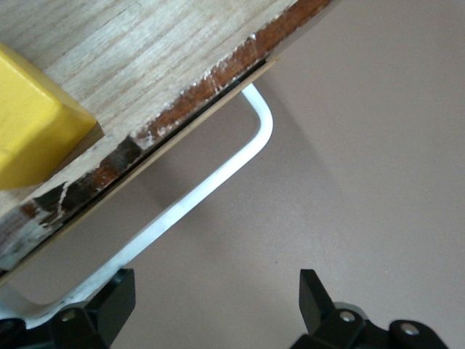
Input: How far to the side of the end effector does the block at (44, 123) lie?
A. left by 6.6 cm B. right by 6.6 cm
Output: A
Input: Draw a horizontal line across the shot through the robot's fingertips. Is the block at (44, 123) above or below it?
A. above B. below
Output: A
